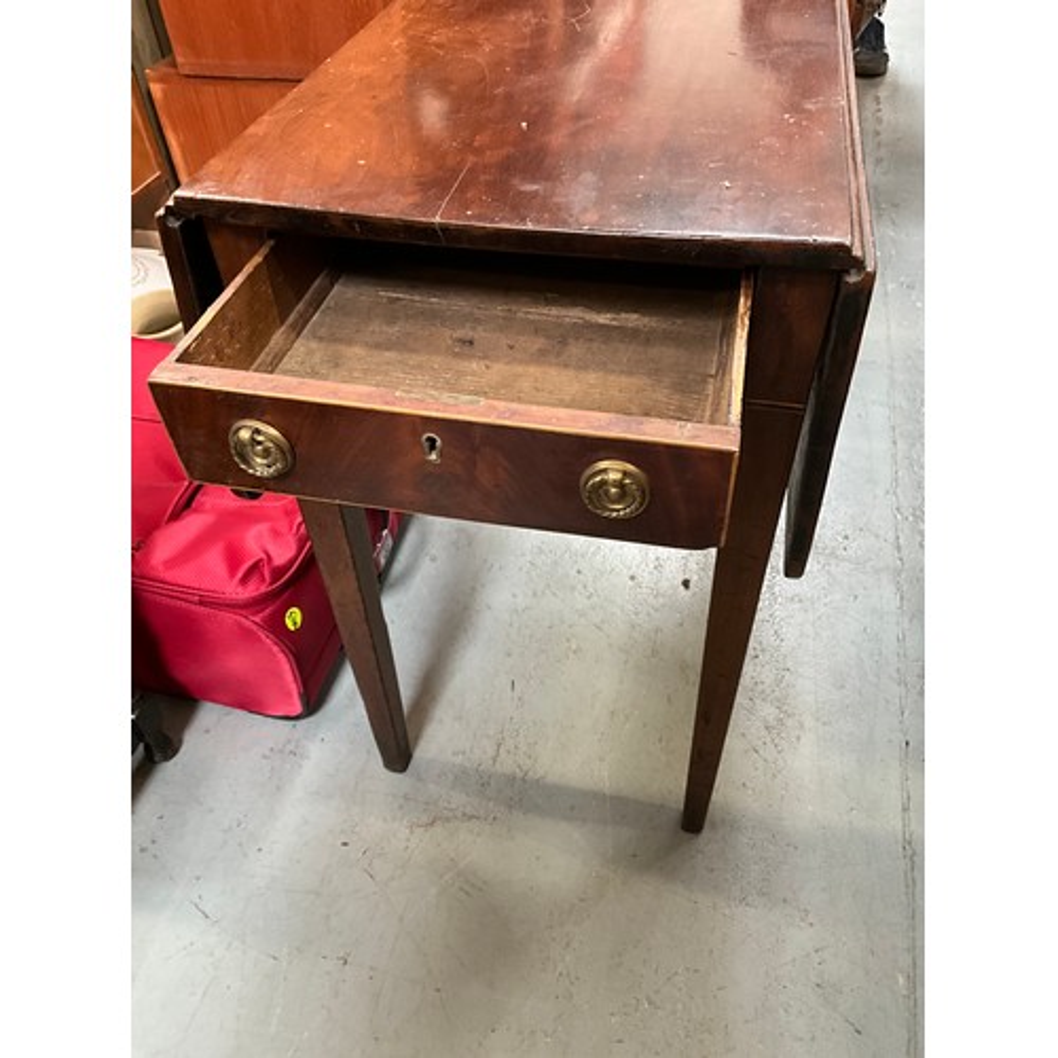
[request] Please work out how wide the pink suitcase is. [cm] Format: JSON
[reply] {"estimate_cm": 33}
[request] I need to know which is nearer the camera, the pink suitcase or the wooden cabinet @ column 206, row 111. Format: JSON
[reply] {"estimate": "pink suitcase"}
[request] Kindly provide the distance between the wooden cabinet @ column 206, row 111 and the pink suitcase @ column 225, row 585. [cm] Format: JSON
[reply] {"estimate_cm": 87}
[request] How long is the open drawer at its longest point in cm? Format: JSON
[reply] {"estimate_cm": 47}
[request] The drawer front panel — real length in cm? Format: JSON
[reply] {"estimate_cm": 41}
